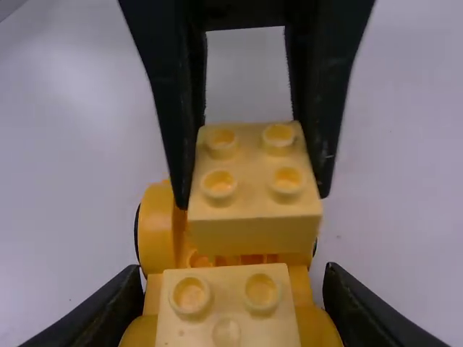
**how far away is the pale yellow studded block at x=227, y=311 from the camera in this shot
In inches, please. Answer in a sentence.**
It's roughly 2.6 in from the lens.

**Is the breadth of the pale yellow four-stud block at x=256, y=181 smaller than 0.58 in? True or false?**
False

**distance camera the wheeled orange-yellow plastic chassis
In inches, please. Tell me briefly.**
Estimated at 3.3 in.

